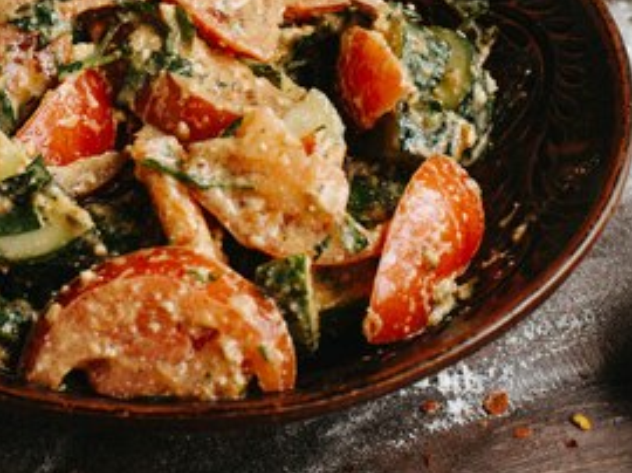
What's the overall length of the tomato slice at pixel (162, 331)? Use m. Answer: 0.060 meters
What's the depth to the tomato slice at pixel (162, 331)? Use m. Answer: 0.601 meters
